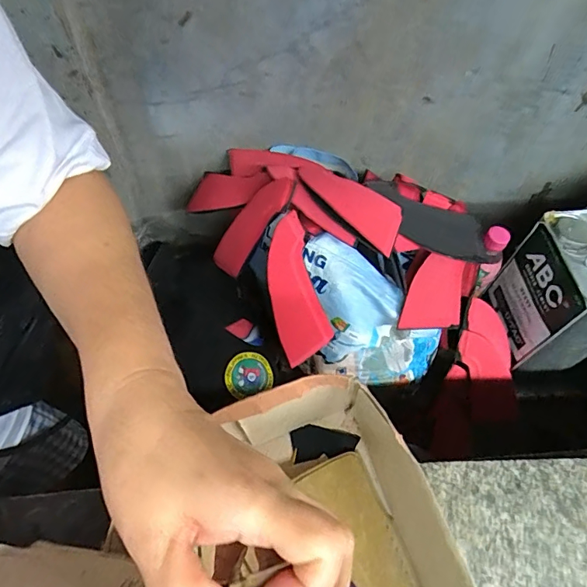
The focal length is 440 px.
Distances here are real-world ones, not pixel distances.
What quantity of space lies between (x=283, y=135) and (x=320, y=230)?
0.204 meters

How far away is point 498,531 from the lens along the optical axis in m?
0.336

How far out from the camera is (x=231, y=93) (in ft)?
1.961

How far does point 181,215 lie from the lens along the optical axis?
0.829 metres

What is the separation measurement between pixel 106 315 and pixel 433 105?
0.568 metres

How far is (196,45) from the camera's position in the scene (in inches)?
21.37

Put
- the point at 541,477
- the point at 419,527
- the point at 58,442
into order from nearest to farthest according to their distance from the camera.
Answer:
1. the point at 419,527
2. the point at 541,477
3. the point at 58,442

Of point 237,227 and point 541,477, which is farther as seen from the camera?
point 237,227

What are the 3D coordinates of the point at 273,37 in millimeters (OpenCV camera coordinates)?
(-25, -321, 554)

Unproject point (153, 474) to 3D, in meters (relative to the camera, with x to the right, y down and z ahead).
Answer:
(-0.057, 0.074, 0.181)

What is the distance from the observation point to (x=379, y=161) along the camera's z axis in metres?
0.697

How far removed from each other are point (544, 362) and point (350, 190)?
1.239 feet

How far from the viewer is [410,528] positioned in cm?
29.6

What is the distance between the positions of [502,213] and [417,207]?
0.969 ft

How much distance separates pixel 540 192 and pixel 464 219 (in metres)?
0.294

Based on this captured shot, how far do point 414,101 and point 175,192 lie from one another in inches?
16.40

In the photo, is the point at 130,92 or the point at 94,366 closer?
the point at 94,366

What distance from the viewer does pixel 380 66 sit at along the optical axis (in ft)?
1.950

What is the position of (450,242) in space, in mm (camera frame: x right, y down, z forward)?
(213, -69, 597)

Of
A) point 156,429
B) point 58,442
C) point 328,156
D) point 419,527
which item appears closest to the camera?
point 156,429

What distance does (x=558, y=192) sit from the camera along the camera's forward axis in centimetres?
79.2

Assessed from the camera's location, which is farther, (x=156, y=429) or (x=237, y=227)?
(x=237, y=227)

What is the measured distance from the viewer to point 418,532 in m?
0.284
